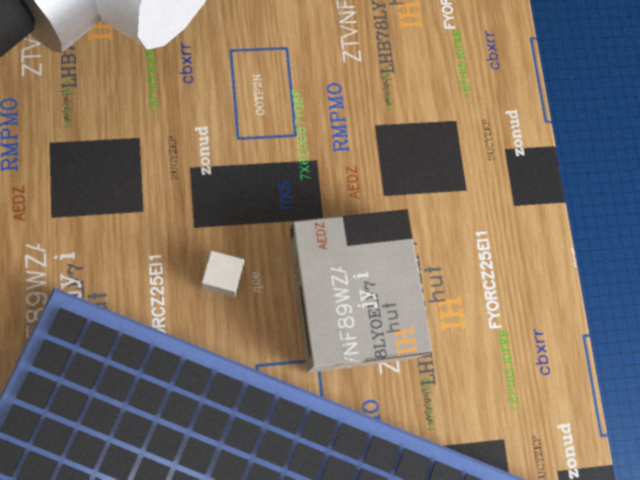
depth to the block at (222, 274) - 19 inches
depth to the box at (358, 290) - 18 inches
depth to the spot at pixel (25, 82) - 20 inches
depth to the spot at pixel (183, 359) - 18 inches
